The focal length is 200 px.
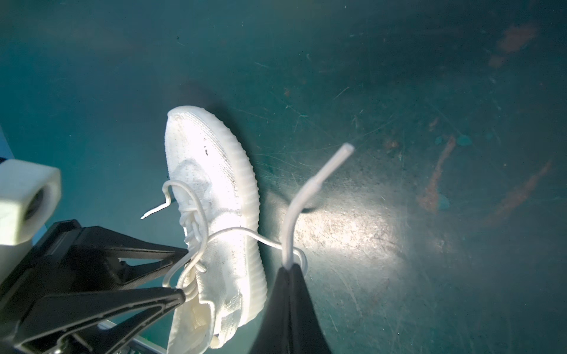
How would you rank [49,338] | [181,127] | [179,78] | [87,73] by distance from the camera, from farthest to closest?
[87,73]
[179,78]
[181,127]
[49,338]

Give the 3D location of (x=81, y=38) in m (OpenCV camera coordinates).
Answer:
(-0.270, -0.151, 0.261)

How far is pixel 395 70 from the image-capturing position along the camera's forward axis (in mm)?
143

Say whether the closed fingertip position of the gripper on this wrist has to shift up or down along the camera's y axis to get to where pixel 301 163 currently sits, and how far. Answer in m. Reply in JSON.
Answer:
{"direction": "up", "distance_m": 0.049}

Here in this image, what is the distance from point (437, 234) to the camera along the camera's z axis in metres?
0.160

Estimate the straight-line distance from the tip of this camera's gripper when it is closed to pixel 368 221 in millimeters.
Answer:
112

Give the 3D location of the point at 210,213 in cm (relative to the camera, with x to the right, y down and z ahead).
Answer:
(-7.5, 4.8, 19.8)

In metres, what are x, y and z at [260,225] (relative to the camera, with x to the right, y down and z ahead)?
(-0.030, 0.068, 0.228)

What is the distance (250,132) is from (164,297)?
0.465 feet

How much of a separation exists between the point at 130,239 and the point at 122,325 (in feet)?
0.187

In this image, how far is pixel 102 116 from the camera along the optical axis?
287mm

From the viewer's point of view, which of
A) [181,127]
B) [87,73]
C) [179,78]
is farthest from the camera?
[87,73]

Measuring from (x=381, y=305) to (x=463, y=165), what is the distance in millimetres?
144

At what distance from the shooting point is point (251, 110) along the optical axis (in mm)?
194

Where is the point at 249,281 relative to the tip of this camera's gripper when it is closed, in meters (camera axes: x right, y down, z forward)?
(-0.039, 0.069, 0.119)

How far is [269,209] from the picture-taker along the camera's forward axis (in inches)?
8.52

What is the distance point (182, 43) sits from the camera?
0.203 meters

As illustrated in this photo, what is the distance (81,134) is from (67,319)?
12.39 inches

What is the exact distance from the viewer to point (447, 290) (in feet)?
0.553

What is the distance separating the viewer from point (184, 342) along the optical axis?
179mm

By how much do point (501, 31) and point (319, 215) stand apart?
0.570 feet

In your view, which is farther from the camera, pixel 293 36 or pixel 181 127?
pixel 181 127

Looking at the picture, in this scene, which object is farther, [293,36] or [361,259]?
[361,259]

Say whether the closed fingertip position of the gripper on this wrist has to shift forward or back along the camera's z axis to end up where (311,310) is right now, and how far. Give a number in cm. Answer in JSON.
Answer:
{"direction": "back", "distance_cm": 3.2}

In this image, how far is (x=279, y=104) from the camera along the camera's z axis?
0.182 metres

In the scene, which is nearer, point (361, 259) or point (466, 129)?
point (466, 129)

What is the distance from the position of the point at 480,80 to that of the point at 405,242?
0.124 meters
